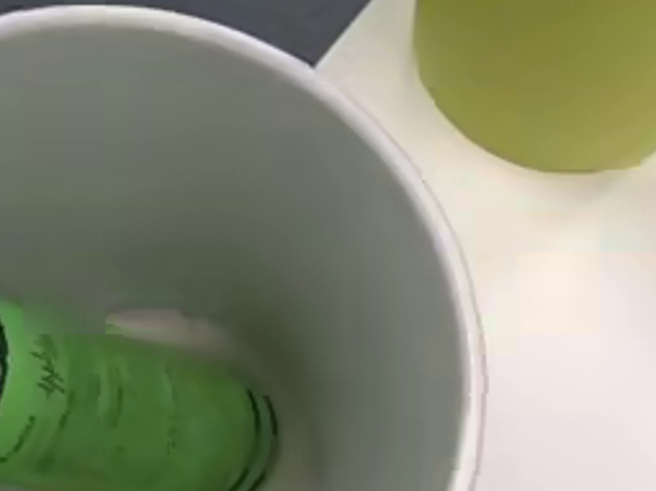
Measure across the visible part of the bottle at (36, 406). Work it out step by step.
True span: about 5.9 cm
Edges: (22, 485), (53, 316)
Apparent span = sqrt((53 - 22)^2 + (485 - 316)^2) = 172 px
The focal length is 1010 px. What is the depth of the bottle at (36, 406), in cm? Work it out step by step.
Depth = focal length * true span / apparent span = 1010 * 5.9 / 172 = 34.6 cm
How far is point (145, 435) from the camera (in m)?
0.369
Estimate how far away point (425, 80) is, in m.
0.520
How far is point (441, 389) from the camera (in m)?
0.272
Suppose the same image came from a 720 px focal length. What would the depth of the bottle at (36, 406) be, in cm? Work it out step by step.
Depth = focal length * true span / apparent span = 720 * 5.9 / 172 = 24.7 cm
